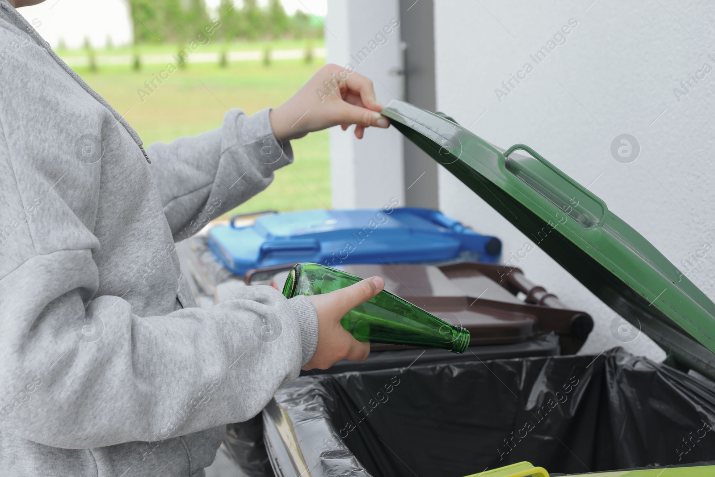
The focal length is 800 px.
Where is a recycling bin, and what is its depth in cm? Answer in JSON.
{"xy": [348, 238], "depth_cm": 150.9}
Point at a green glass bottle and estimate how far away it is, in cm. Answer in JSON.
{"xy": [379, 312], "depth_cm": 93.8}
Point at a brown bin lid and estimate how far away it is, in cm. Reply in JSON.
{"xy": [481, 300], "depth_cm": 122.0}
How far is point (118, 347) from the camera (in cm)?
75.2
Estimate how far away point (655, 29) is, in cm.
115.9
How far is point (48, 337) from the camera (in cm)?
72.9
